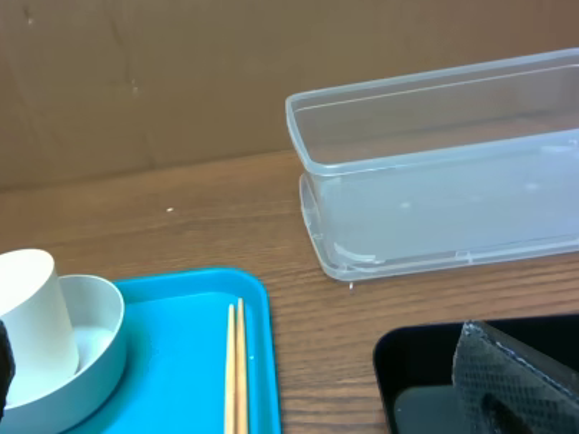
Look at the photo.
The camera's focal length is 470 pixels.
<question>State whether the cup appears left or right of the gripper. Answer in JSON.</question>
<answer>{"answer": "left"}</answer>
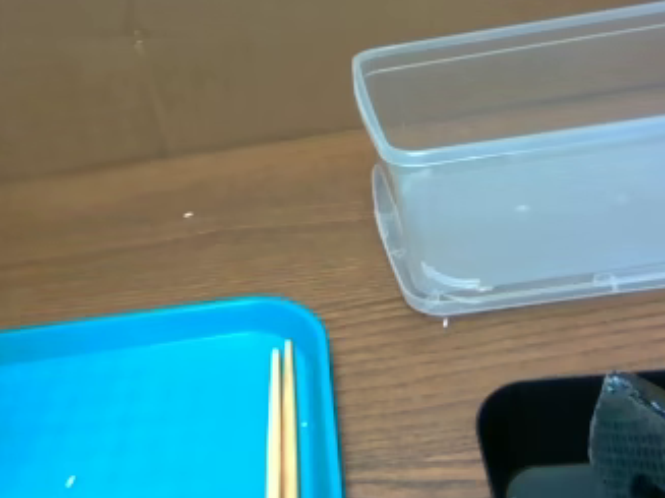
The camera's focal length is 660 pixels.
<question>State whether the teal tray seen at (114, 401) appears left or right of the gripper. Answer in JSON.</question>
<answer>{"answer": "left"}</answer>
